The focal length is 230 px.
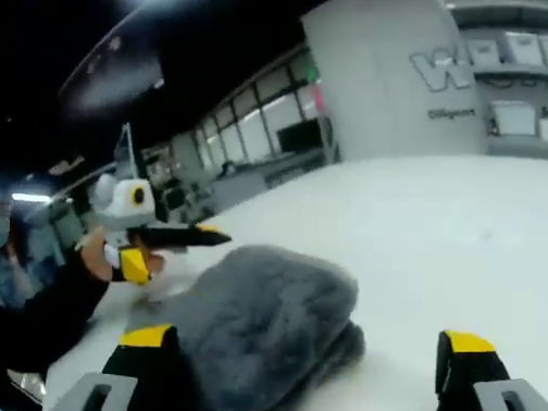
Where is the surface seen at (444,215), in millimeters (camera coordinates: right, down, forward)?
(259, 10, 284)

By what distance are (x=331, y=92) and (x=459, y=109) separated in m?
1.456

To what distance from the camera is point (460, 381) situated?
0.042 meters

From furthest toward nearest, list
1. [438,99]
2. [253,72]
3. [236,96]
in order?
[236,96] → [253,72] → [438,99]

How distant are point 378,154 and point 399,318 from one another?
254.6 cm

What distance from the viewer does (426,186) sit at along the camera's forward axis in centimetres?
42.4

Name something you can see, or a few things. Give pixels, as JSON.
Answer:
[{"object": "towel", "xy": [253, 332]}]

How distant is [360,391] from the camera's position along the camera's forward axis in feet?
0.347

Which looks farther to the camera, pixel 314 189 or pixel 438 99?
pixel 438 99

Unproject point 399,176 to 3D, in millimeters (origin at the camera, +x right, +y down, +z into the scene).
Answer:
(335, -85, 553)

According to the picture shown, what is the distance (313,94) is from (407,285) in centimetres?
275.1

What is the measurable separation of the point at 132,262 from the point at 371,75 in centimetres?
266.3

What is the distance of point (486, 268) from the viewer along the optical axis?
0.498 feet

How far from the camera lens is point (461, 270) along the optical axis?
0.555 feet

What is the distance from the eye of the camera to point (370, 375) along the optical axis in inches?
4.53

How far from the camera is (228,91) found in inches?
186.92

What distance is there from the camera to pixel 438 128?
1831 mm

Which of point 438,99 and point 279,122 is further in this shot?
point 279,122
